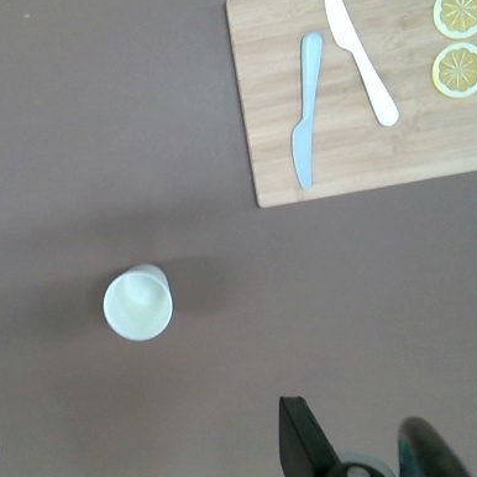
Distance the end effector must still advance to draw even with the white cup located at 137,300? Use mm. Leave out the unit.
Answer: 387
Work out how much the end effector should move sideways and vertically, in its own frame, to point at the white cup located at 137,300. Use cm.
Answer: left 2.2, then down 6.6
